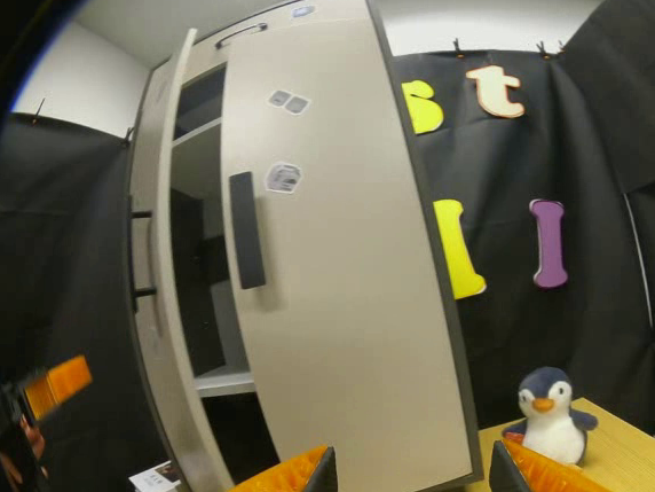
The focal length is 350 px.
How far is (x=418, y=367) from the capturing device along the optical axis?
354 mm

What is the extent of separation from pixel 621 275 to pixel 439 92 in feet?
2.766

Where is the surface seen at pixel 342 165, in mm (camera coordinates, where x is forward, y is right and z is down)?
(413, 14, -113)

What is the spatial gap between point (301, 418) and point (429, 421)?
0.491 feet

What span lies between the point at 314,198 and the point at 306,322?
16.0 centimetres

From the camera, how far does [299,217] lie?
15.64 inches

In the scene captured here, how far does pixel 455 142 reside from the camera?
0.908 meters

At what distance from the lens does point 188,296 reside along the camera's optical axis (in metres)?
0.736

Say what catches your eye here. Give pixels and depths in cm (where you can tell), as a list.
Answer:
- shelf [222,383]
- plush penguin [550,416]: 40.0 cm

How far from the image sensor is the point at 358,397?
34.5 cm

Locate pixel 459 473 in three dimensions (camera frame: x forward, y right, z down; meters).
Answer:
(0.314, 0.153, 0.310)

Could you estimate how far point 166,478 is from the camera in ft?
1.581

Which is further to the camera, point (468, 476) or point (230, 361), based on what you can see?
point (230, 361)

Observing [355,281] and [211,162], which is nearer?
[355,281]

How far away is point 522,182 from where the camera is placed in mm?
854

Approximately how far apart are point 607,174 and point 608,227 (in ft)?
0.672

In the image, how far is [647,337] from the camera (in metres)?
0.675
